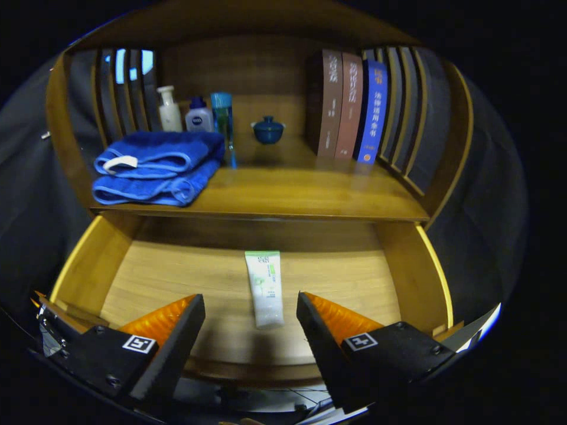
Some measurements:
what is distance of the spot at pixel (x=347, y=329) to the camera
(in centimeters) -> About 8.7 centimeters from the camera.
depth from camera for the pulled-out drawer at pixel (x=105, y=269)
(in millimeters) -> Somewhere near 197 millimeters.
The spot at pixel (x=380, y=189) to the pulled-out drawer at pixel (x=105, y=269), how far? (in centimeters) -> ~46.8 centimeters
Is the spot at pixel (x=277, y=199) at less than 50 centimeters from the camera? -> Yes.
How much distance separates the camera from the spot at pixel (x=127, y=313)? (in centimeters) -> Maybe 18.0 centimeters.
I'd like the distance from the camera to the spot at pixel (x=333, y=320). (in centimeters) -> Estimated at 9.9 centimeters.
